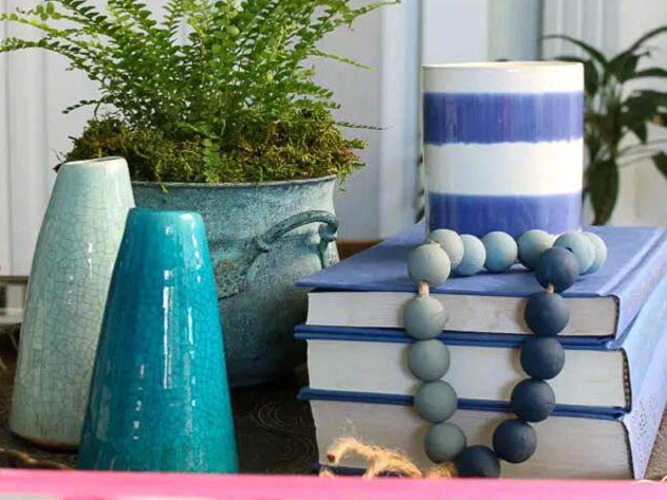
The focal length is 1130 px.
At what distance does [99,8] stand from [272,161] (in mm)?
1498

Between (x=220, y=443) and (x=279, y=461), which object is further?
(x=279, y=461)

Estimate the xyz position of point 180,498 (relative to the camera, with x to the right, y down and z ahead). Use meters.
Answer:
(-0.05, 0.08, 0.35)

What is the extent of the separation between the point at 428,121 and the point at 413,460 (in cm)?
19

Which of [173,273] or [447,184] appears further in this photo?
[447,184]

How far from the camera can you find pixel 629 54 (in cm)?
199

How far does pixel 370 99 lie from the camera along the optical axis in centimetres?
211

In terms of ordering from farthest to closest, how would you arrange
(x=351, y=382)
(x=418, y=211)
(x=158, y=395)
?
(x=418, y=211), (x=351, y=382), (x=158, y=395)

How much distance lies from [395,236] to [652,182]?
1781mm

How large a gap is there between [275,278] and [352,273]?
4.8 inches

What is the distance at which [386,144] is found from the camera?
2.10 metres

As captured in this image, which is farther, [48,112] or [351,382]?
[48,112]

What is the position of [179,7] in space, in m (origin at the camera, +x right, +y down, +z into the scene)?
(-0.10, -0.15, 0.71)

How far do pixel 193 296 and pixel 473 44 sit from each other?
1.71m

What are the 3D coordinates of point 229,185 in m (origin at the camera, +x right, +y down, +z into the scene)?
(-0.06, -0.04, 0.66)

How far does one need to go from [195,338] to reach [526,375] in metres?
0.16

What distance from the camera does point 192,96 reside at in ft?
2.20

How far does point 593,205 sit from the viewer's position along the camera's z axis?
1980mm

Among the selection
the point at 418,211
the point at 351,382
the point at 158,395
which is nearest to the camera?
the point at 158,395

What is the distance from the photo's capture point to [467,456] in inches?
20.9

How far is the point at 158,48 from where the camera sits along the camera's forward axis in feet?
2.15

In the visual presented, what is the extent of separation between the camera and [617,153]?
2012 mm

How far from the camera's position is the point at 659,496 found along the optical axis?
36 centimetres
